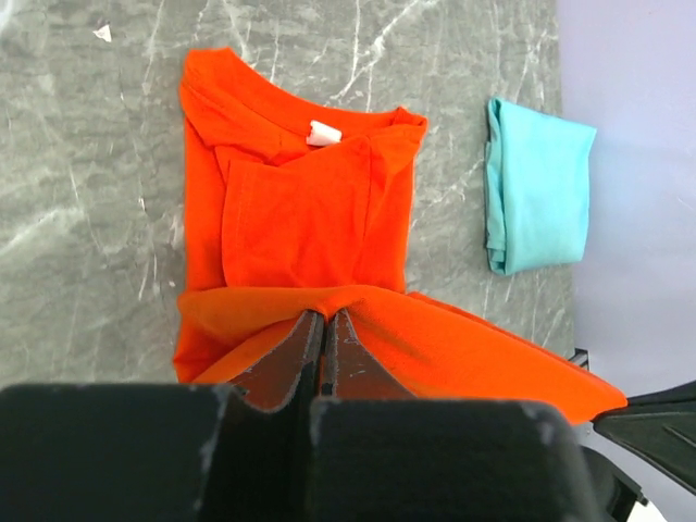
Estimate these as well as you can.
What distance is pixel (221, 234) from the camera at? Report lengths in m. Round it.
Looks like 0.29 metres.
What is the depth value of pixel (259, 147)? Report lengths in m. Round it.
Pixel (259, 147) sits about 0.31 metres away.
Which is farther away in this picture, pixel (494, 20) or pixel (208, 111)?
Pixel (494, 20) is farther.
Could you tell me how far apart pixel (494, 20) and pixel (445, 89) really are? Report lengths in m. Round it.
Best guess: 0.14 metres.
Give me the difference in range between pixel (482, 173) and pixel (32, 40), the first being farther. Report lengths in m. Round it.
Approximately 0.27 metres.
